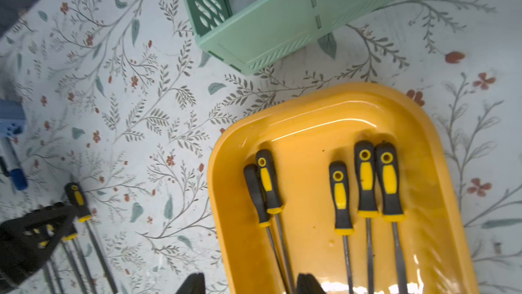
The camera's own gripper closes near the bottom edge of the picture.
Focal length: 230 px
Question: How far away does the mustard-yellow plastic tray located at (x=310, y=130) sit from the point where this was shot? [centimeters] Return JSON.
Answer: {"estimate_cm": 22.2}

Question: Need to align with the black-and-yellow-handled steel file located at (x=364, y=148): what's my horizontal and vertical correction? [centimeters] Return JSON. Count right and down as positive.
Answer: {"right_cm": 9.4, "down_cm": -0.8}

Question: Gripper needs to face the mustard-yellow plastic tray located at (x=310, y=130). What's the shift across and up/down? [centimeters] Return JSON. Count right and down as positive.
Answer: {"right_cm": 5.5, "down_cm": -1.0}

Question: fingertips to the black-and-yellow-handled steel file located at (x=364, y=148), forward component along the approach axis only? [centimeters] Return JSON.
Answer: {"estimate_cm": 11.3}

